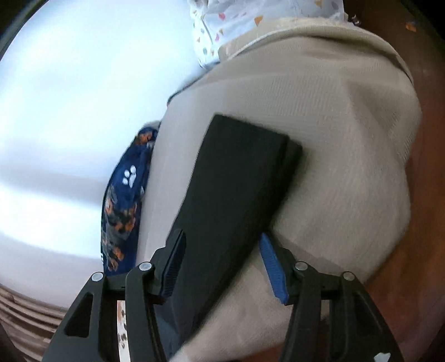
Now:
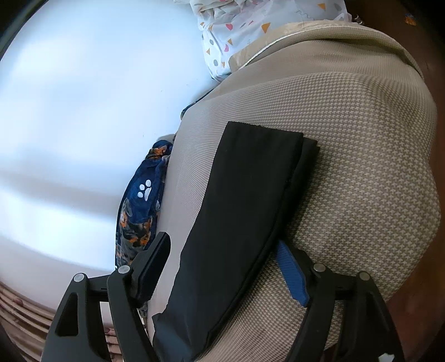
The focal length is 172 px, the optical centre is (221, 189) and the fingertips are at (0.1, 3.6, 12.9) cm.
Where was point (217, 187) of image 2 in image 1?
[202, 176]
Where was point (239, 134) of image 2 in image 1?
[225, 126]
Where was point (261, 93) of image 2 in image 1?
[248, 87]
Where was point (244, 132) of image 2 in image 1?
[230, 125]
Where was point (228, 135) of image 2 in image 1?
[214, 126]
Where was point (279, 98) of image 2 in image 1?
[266, 94]
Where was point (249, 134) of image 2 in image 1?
[234, 127]
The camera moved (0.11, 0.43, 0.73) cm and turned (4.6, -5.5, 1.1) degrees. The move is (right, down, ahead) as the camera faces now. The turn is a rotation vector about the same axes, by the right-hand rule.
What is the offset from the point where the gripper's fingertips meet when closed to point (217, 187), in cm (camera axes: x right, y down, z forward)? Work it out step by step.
Same point in image 1: (202, 176)
Lens distortion: small
Without the rotation = (202, 176) rotated by (-4.6, 5.5, -1.1) degrees = (219, 190)
Disparity in y = 190 − 187 = 3 px, too small to triangulate
Estimated depth ≈ 17.6 cm
Right of the camera = (x − centre x) × depth / focal length = (217 − 221) × 17.6 / 172 = -0.4 cm
Down from the camera = (y − centre y) × depth / focal length = (187 − 189) × 17.6 / 172 = -0.2 cm
Offset = (right, down, depth) − fingertips = (-0.4, -0.2, 17.6) − (0.1, 3.6, 12.9) = (-0.5, -3.8, 4.7) cm
Between the fingers? no
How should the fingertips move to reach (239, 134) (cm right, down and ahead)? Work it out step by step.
Same point in image 1: (225, 126)
Lens distortion: small
Without the rotation = (225, 126) rotated by (-4.6, 5.5, -1.1) degrees = (240, 141)
Disparity in y = 141 − 134 = 7 px, too small to triangulate
Estimated depth ≈ 16.5 cm
Right of the camera ≈ 1.8 cm
Down from the camera ≈ -5.5 cm
Offset = (right, down, depth) − fingertips = (1.8, -5.5, 16.5) − (0.1, 3.6, 12.9) = (1.7, -9.1, 3.6) cm
Between the fingers? no
